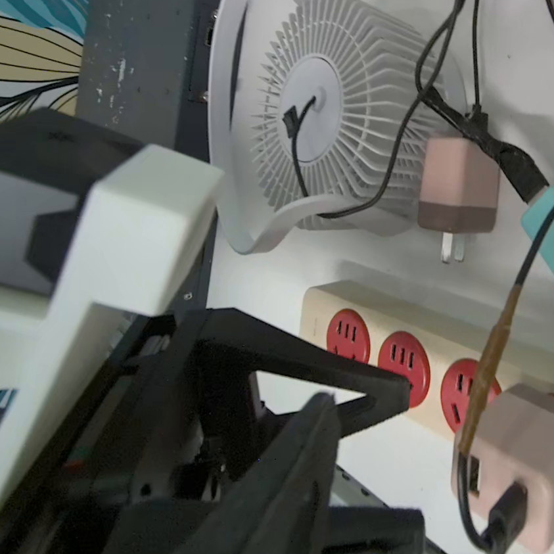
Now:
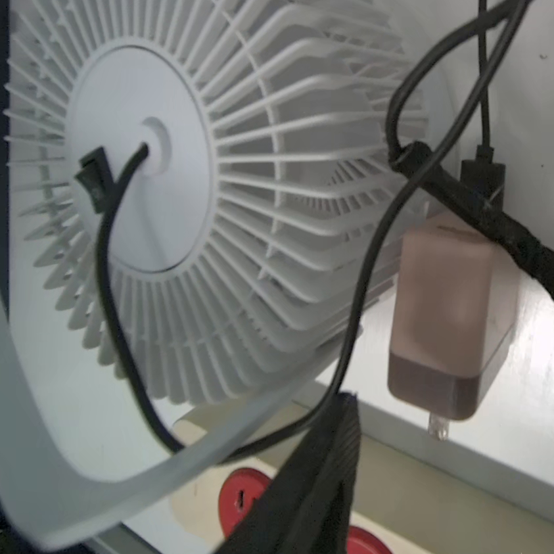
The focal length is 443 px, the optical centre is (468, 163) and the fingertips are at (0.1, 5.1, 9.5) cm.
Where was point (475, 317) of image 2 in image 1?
[462, 175]
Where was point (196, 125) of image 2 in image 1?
[337, 90]
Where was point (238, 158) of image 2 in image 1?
[351, 105]
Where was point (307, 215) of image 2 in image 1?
[379, 129]
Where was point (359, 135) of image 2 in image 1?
[404, 90]
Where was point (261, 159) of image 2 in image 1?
[361, 105]
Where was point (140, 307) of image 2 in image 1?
[299, 178]
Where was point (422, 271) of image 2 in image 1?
[435, 154]
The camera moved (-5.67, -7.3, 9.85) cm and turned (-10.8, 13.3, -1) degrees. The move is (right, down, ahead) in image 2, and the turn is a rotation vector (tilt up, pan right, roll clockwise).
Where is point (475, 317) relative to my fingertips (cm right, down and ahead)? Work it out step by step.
In image 1: (462, 175)
Lens distortion: small
Corrected for the turn = (462, 175) rotated by (10.8, -13.3, 1) degrees = (356, 88)
Disparity in y = 88 − 317 = -229 px
Pixels from centre = 88 − 163 = -75 px
Depth = (focal length × move down − pixels from centre × move ahead) ÷ disparity = (443 × (-7.3) − (-75) × 9.85) ÷ (-229) = (-3233.9 − (-738.75)) ÷ (-229) = -2495.15 ÷ (-229) = 10.9 cm
Right of the camera ≈ 0.2 cm
Down from the camera ≈ 3.5 cm
From the fingertips = (right, down, depth) − fingertips = (0.2, 3.5, 10.9) − (0.1, 5.1, 9.5) = (0.1, -1.6, 1.4) cm
Between the fingers? no
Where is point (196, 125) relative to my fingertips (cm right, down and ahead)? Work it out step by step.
In image 1: (337, 90)
Lens distortion: small
Corrected for the turn = (337, 90) rotated by (10.8, -13.3, 1) degrees = (205, -17)
Disparity in y = -17 − 125 = -142 px
Pixels from centre = -17 − 163 = -180 px
Depth = (focal length × move down − pixels from centre × move ahead) ÷ disparity = (443 × (-7.3) − (-180) × 9.85) ÷ (-142) = (-3233.9 − (-1773)) ÷ (-142) = -1460.9 ÷ (-142) = 10.3 cm
Right of the camera = (x − centre x) × depth ÷ focal length = (196 − 468) × 10.3 ÷ 443 = -6.3 cm
Down from the camera = (y − centre y) × depth ÷ focal length = (125 − 163) × 10.3 ÷ 443 = -0.9 cm
From the fingertips = (right, down, depth) − fingertips = (-6.3, -0.9, 10.3) − (0.1, 5.1, 9.5) = (-6.4, -6.0, 0.8) cm
Between the fingers? no
